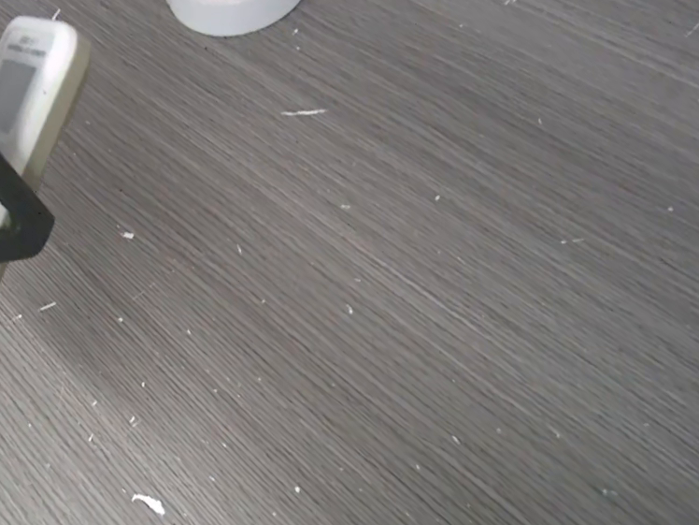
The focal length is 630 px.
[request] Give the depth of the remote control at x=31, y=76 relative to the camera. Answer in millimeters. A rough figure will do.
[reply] 190
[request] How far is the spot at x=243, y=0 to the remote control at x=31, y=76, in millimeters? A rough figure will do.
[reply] 205
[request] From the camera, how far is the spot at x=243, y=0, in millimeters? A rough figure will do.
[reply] 374
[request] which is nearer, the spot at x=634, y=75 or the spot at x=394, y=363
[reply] spot at x=394, y=363
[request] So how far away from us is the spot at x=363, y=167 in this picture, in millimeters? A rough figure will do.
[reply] 356
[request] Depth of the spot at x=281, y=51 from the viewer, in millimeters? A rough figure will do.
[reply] 389
